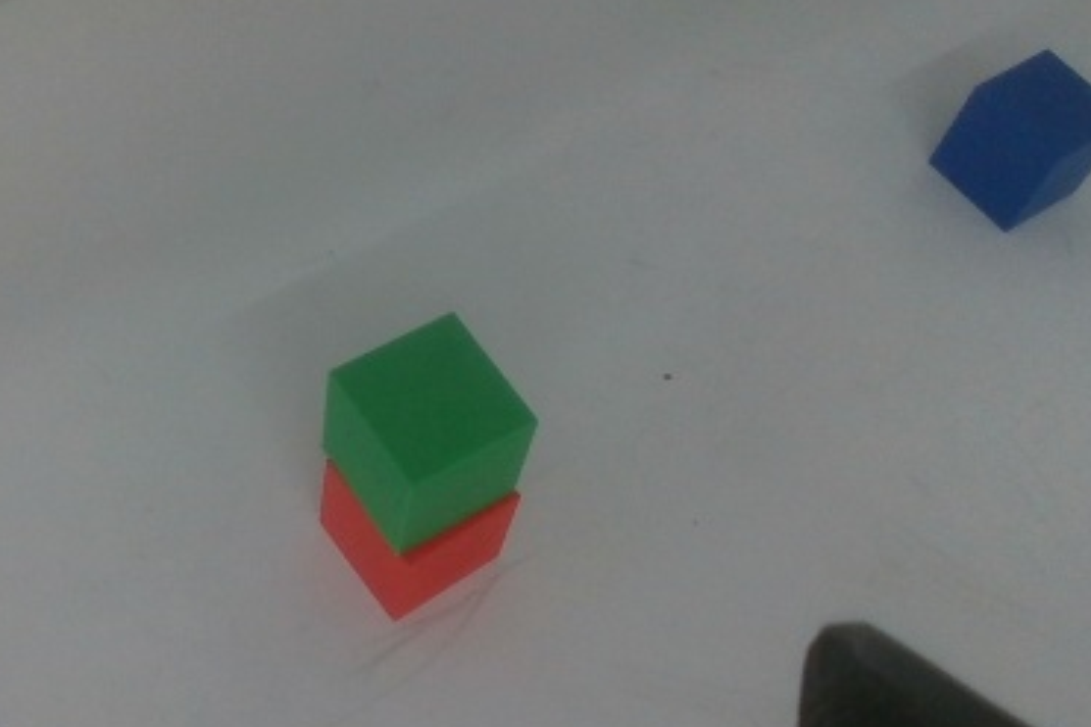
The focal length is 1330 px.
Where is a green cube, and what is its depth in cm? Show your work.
Position in the image: (430, 422)
Edge pixels: (373, 350), (481, 508)
Size in the image = √((481 - 373)² + (508 - 350)²) = 191 px
True size ≈ 6.6 cm
Depth = focal length · true size / size in the image = 1330 · 6.6 / 191 = 46.0 cm
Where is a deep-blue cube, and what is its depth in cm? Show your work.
Position in the image: (1039, 125)
Edge pixels: (974, 95), (1079, 184)
Size in the image = √((1079 - 974)² + (184 - 95)²) = 138 px
True size ≈ 6.2 cm
Depth = focal length · true size / size in the image = 1330 · 6.2 / 138 = 59.8 cm
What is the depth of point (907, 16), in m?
0.69
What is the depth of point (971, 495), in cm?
53.6
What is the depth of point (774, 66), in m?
0.67
